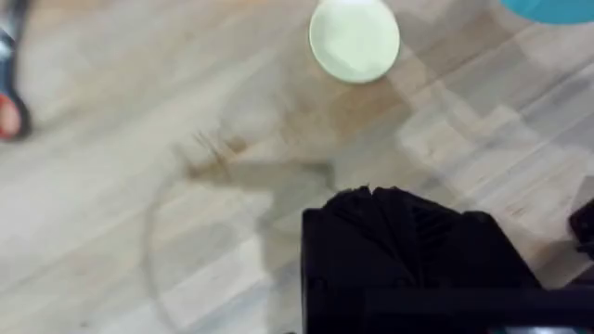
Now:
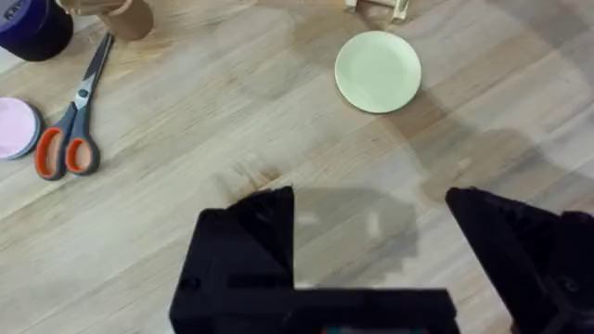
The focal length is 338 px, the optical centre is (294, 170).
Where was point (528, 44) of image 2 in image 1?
[504, 18]
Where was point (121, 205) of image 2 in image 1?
[58, 177]
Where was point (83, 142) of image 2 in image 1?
[5, 100]
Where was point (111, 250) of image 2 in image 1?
[47, 229]
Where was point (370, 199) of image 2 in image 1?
[343, 175]
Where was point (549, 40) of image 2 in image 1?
[524, 16]
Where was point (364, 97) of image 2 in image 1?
[340, 65]
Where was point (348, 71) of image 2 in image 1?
[323, 35]
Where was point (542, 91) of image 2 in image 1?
[514, 68]
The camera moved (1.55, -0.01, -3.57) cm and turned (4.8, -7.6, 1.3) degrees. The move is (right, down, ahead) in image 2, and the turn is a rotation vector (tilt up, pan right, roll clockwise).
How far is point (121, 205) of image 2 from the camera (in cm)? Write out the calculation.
Same point in image 1: (58, 177)
Lens distortion: small
Without the rotation = (58, 177) rotated by (-4.8, 7.6, -1.3) degrees = (119, 208)
Shift in y = 208 − 205 = 3 px, too small to triangulate
Depth ≈ 43.5 cm
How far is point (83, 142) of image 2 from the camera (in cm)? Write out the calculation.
Same point in image 1: (5, 100)
Lens distortion: small
Without the rotation = (5, 100) rotated by (-4.8, 7.6, -1.3) degrees = (77, 140)
Shift in x = 77 − 83 = -6 px, too small to triangulate
Depth ≈ 43.7 cm
